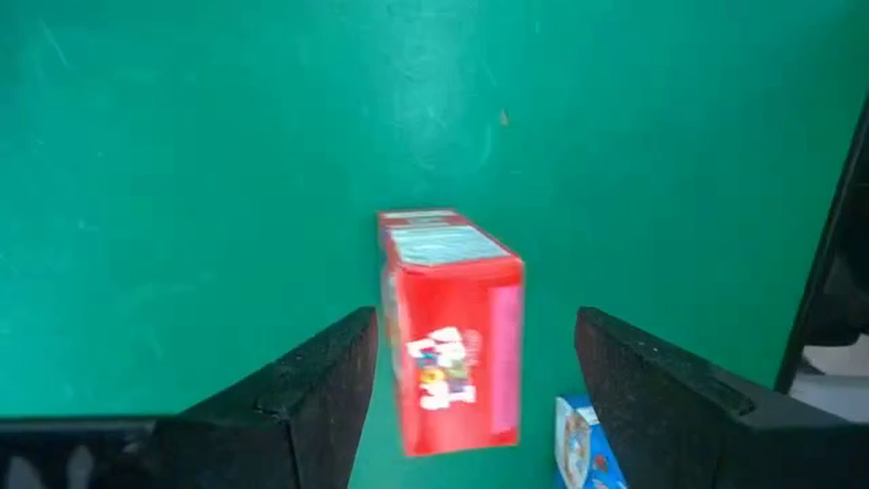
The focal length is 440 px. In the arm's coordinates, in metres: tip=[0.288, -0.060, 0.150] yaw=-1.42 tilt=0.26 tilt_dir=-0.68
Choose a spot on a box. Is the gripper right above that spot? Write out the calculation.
Box: at (454, 272)
Where the gripper would land: (452, 293)
Gap right in the picture ≈ 0.000 m
Gap up in the picture ≈ 0.006 m
Picture right, in the arm's axes = (cos(yaw), sin(yaw)) = (cos(-1.42), sin(-1.42)) = (0.150, -0.989)
Picture up, in the arm's axes = (-sin(yaw), cos(yaw)) = (0.989, 0.150)
Move = gap right * picture right + gap up * picture up = 0.000 * (0.150, -0.989) + 0.006 * (0.989, 0.150) = (0.006, 0.001) m
Target = tip + move = (0.288, -0.060) + (0.006, 0.001) = (0.294, -0.059) m
Distance to move = sqrt(0.006^2 + 0.001^2) = 0.006 m
Lined up (within 0.02 m)? 0.006 < 0.02, so yes
